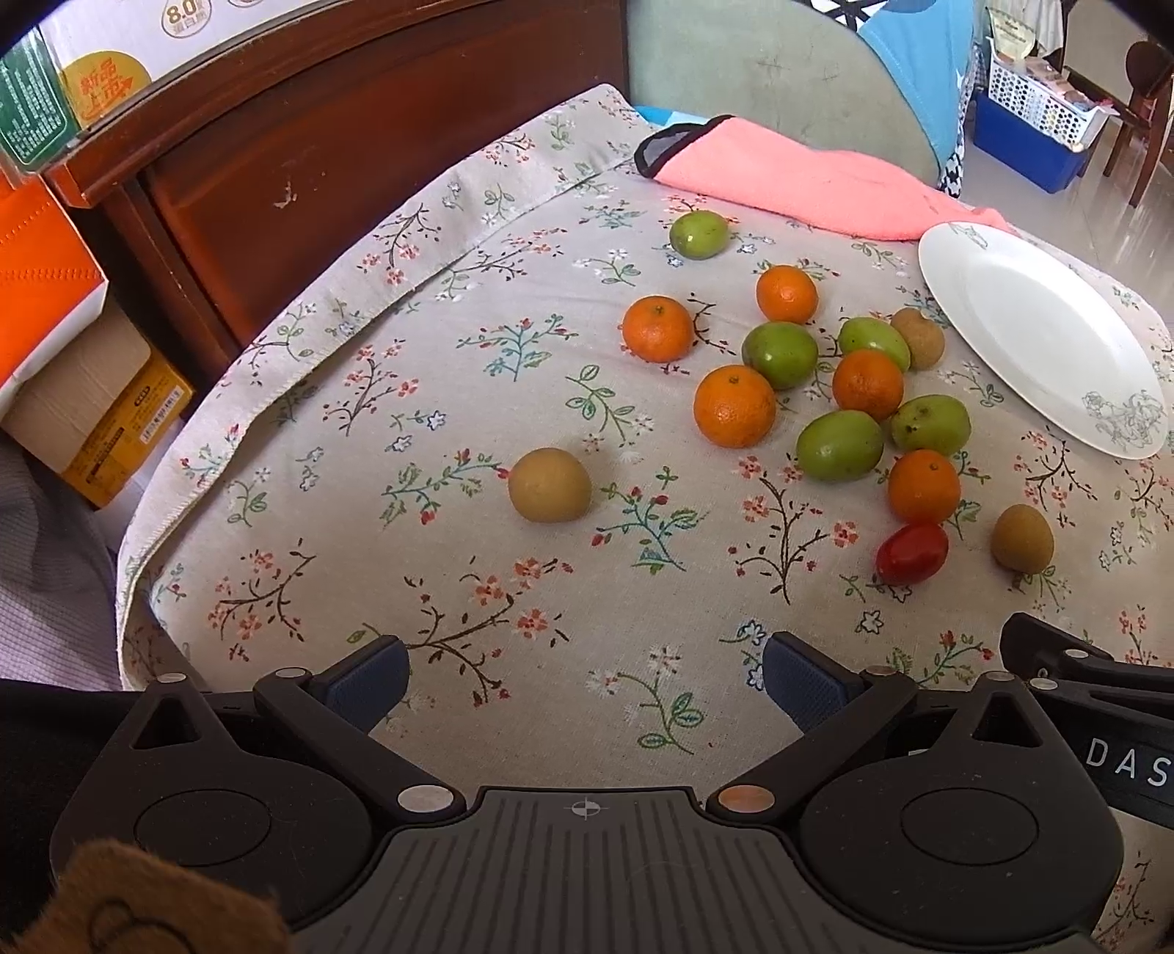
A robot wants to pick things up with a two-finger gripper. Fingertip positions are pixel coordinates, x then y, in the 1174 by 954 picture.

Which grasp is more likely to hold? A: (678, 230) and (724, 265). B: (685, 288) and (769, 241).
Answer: A

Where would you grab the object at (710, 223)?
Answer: [[653, 270], [740, 226]]

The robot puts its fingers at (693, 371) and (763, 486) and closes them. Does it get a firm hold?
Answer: Yes

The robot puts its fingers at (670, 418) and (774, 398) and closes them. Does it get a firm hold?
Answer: Yes

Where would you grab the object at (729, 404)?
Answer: [[678, 419], [781, 416]]

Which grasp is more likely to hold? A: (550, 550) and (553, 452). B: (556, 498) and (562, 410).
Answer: A

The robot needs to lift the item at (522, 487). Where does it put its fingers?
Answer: [[462, 509], [643, 488]]

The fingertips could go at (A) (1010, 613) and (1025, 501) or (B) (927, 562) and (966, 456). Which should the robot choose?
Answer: A

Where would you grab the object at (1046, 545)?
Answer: [[989, 605], [1026, 499]]

